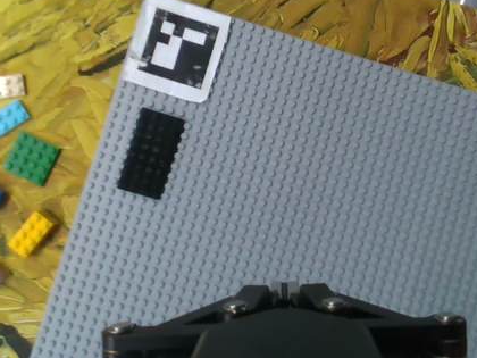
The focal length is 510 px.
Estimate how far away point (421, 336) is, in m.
0.131
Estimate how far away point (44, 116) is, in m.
0.387
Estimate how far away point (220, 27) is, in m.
0.388
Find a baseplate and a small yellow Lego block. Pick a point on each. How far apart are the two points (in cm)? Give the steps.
Baseplate: pixel (348, 172), depth ≈ 38.2 cm
Small yellow Lego block: pixel (36, 227), depth ≈ 38.0 cm
Offset in the image plane ≈ 23.3 cm
Depth offset = 38.2 − 38.0 = 0.2 cm
Distance = √(offset in the image plane² + depth offset²) = √(23.3² + 0.2²) = 23.3 cm
